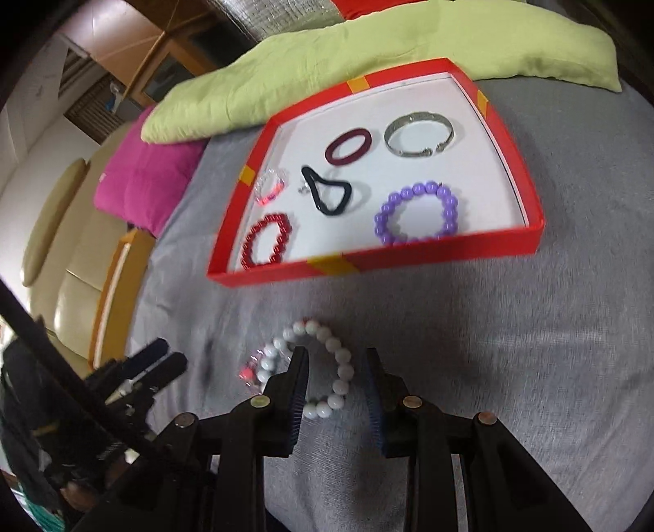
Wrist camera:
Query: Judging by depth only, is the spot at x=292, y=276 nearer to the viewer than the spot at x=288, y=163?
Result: yep
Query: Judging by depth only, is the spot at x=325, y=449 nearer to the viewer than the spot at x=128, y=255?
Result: yep
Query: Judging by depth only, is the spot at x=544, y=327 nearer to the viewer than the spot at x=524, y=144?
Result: yep
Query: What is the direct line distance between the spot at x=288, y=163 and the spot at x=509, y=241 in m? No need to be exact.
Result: approx. 0.25 m
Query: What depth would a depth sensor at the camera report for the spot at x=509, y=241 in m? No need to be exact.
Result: approx. 0.11 m
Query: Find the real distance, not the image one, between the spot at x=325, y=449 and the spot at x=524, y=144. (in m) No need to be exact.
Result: approx. 0.27 m
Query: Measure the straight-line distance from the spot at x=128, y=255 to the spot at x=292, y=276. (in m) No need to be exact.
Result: approx. 0.47 m
